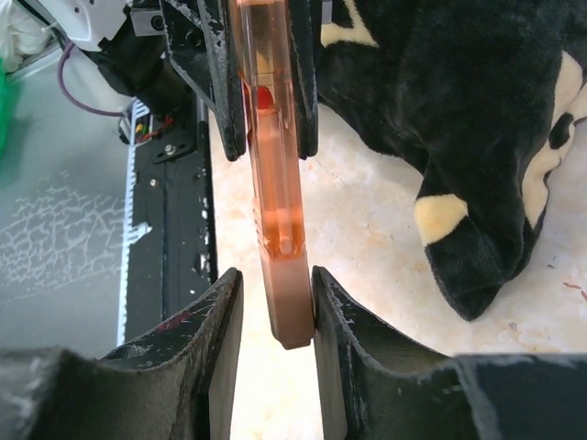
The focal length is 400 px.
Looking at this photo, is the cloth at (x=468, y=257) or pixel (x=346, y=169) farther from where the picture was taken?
Pixel (x=346, y=169).
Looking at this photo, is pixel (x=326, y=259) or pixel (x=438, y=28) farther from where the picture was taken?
Pixel (x=326, y=259).
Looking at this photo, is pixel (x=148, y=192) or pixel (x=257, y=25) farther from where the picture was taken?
Pixel (x=148, y=192).
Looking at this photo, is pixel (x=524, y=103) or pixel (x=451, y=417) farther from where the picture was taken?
Pixel (x=524, y=103).
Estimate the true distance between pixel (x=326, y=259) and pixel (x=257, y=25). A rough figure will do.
316 millimetres.
